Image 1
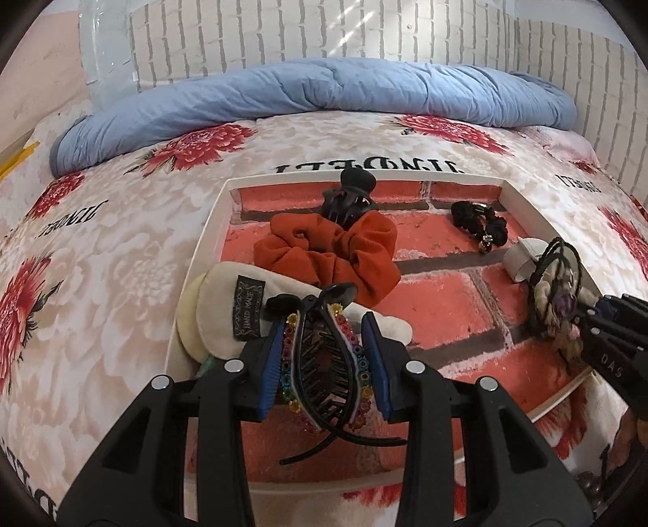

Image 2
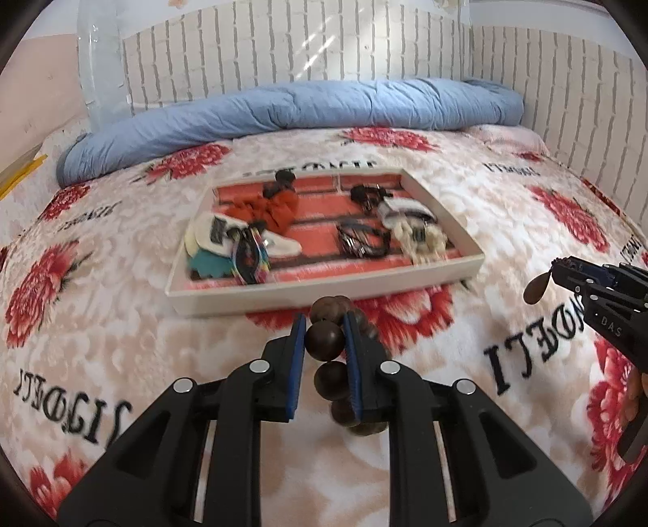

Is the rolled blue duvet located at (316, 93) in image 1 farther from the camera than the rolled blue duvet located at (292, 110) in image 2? no
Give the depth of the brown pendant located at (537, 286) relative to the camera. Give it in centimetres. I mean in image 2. 15.7 centimetres
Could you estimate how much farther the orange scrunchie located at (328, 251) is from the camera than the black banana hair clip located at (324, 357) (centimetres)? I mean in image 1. 5.0 centimetres
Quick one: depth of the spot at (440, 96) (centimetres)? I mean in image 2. 71.6 centimetres
